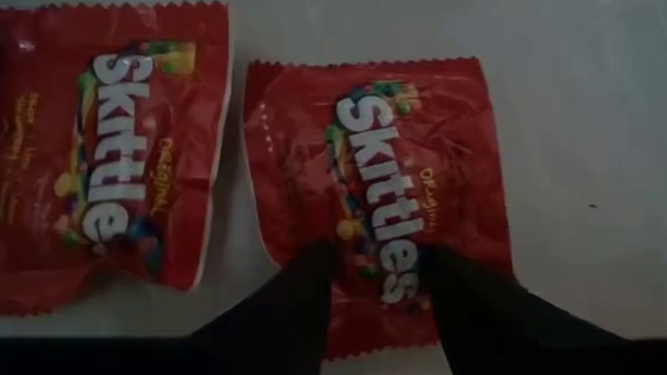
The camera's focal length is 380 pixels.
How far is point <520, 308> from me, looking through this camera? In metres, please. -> 0.067 m
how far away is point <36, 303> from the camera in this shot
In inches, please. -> 3.5 in
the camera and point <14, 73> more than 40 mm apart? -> Yep
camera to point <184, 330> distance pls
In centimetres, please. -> 9.8 cm
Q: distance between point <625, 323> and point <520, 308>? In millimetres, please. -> 65 mm
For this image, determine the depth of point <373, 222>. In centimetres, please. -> 9.6 cm
